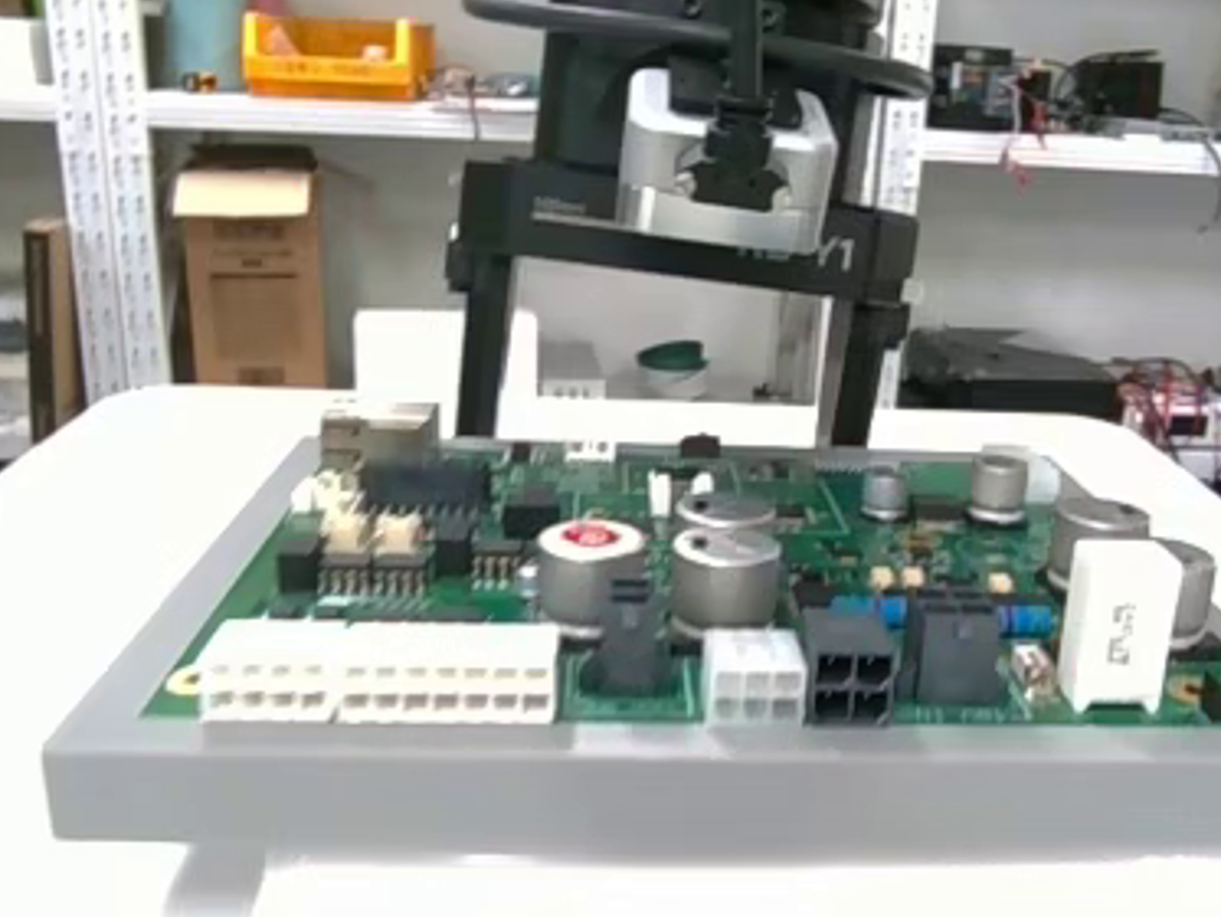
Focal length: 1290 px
Scanning sideways across the image, starting from which edge, left or right, would the green circuit board at (820, 522) turn up later?
a: right b: left
-> b
After mirroring the image top-to-bottom, is the green circuit board at (820, 522) on the right or left side?
a: left b: right
-> b
